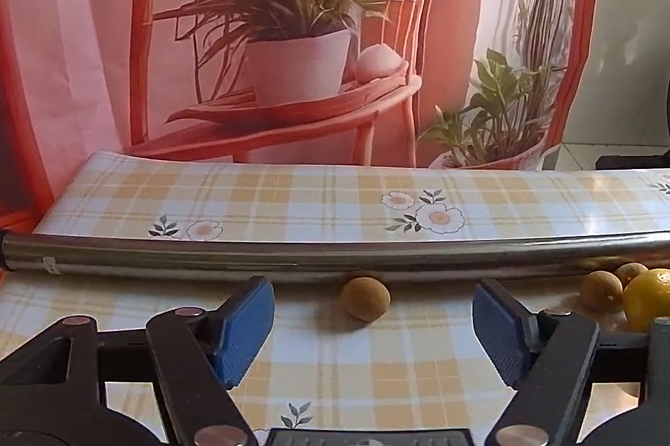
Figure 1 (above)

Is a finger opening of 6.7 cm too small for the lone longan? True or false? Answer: false
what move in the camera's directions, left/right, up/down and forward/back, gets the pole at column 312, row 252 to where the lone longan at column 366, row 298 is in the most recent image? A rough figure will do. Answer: right: 3 cm, down: 2 cm, back: 2 cm
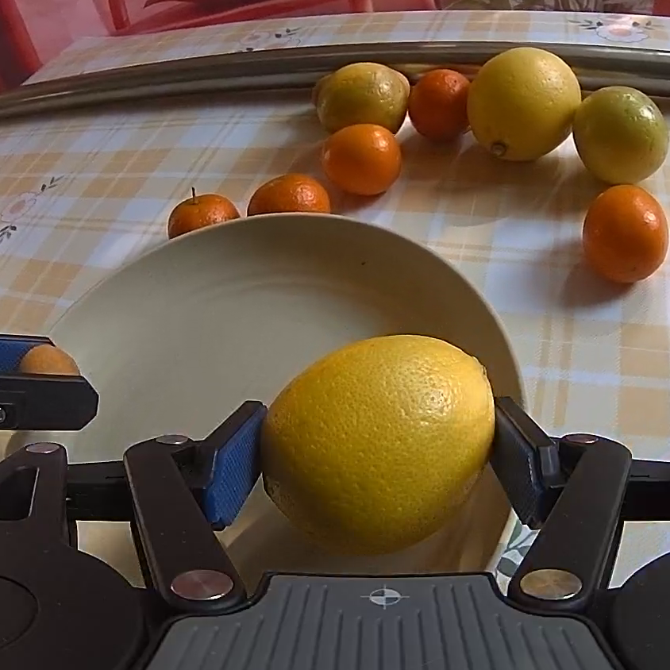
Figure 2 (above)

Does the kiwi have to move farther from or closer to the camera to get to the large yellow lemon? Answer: closer
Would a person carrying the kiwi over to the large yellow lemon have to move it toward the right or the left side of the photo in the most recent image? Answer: right
